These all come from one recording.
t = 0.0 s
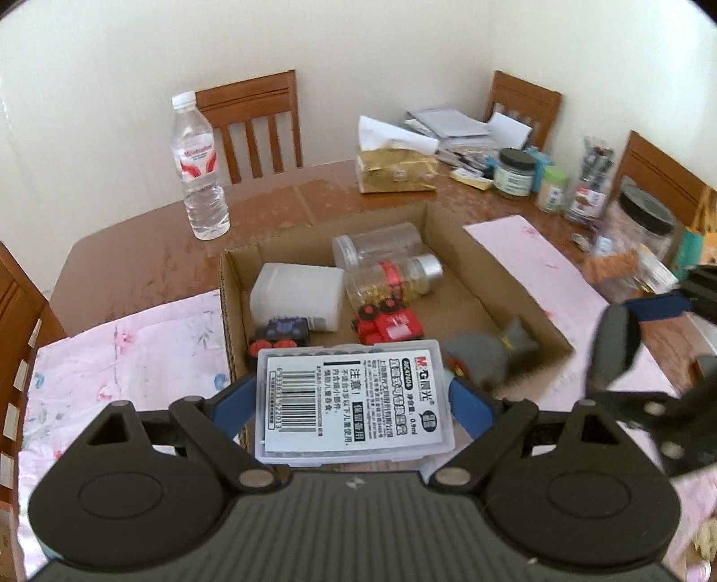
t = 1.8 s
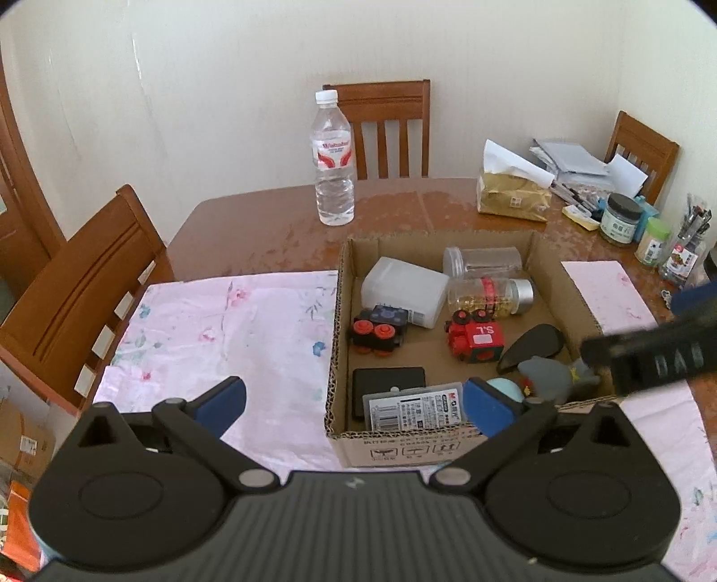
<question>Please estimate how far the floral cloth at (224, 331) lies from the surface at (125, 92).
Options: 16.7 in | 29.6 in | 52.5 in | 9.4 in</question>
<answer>52.5 in</answer>
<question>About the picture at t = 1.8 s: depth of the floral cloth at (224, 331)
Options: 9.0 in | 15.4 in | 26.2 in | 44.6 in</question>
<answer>15.4 in</answer>
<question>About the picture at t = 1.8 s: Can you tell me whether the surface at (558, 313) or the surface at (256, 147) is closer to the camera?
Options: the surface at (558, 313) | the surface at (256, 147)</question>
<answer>the surface at (558, 313)</answer>
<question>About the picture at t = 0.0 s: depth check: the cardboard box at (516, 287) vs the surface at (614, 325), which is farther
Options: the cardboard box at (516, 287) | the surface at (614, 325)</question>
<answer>the cardboard box at (516, 287)</answer>
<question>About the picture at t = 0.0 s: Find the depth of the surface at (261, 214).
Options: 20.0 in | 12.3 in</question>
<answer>20.0 in</answer>
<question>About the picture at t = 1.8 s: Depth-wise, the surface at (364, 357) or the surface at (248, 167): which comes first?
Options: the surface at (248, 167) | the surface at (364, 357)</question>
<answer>the surface at (364, 357)</answer>
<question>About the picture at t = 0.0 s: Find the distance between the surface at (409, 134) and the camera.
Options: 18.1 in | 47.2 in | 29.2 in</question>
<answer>18.1 in</answer>
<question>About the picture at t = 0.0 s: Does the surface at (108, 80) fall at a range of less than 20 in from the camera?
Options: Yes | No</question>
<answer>No</answer>
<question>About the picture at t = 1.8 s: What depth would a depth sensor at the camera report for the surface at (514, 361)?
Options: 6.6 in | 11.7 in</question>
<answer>11.7 in</answer>
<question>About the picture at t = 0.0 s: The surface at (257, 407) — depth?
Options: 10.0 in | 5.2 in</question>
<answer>5.2 in</answer>
